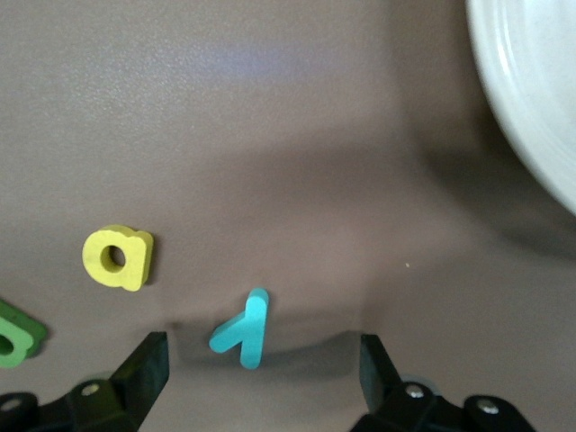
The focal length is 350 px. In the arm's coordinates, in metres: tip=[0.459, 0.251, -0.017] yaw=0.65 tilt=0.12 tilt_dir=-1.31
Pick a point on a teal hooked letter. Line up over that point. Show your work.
Teal hooked letter: pixel (245, 328)
Spot straight below the gripper: (267, 344)
Gap right in the picture ≈ -0.008 m
Gap up in the picture ≈ 0.017 m
Picture right, in the arm's axes = (cos(yaw), sin(yaw)) = (cos(0.65), sin(0.65)) = (0.796, 0.605)
Picture up, in the arm's axes = (-sin(yaw), cos(yaw)) = (-0.605, 0.796)
Move = gap right * picture right + gap up * picture up = -0.008 * (0.796, 0.605) + 0.017 * (-0.605, 0.796) = (-0.017, 0.009) m
Goal = tip + move = (0.459, 0.251) + (-0.017, 0.009) = (0.442, 0.260) m
Distance to move = sqrt((-0.017)^2 + 0.009^2) = 0.019 m
Already lined up (within 0.02 m)? 0.019 < 0.02, so yes
